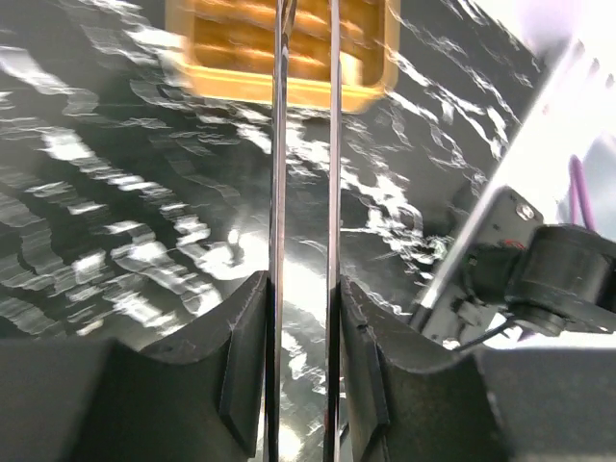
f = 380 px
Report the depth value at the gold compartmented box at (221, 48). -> roughly 13.2 inches
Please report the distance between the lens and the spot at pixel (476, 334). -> roughly 16.1 inches
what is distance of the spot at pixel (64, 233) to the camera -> roughly 12.3 inches
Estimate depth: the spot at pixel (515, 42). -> roughly 17.1 inches
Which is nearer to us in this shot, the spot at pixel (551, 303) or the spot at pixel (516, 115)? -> the spot at pixel (551, 303)
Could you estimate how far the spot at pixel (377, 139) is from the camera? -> roughly 15.2 inches
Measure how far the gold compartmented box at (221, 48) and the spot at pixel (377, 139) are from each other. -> roughly 6.8 inches
